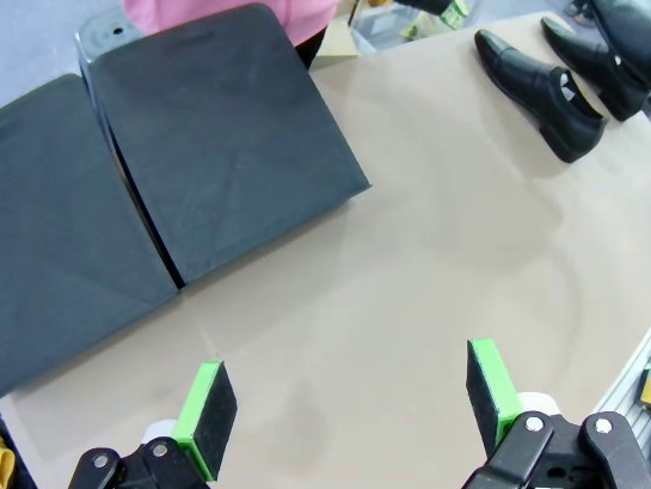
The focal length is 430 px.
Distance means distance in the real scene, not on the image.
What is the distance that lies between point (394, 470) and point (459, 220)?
310 millimetres

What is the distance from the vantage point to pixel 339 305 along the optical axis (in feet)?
1.516

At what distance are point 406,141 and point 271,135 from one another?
214mm

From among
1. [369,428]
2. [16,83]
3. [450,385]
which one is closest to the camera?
[369,428]

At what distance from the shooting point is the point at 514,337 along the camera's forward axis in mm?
489

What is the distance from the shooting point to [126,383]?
0.386m

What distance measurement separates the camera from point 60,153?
1.143ft

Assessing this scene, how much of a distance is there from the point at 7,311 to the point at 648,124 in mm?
1115

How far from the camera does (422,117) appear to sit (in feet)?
1.915

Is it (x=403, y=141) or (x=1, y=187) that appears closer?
(x=1, y=187)

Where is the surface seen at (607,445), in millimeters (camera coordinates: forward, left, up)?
(75, -62, -45)

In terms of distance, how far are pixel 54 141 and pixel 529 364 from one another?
0.579m

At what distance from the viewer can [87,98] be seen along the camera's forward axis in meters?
0.362

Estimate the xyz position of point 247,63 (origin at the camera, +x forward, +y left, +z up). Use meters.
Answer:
(0.425, 0.083, 0.189)

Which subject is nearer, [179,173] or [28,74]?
[179,173]

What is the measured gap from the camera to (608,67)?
2.138 feet

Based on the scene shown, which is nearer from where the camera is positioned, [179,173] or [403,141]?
[179,173]

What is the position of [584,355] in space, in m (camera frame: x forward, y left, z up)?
(0.500, -0.348, -0.152)

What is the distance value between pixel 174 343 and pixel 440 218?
0.344 meters

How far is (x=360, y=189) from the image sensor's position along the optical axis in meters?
0.447

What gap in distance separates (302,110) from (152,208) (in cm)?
18.4

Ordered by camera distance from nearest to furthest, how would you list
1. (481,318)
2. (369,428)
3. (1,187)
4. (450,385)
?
(1,187) < (369,428) < (450,385) < (481,318)

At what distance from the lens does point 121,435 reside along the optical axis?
366mm
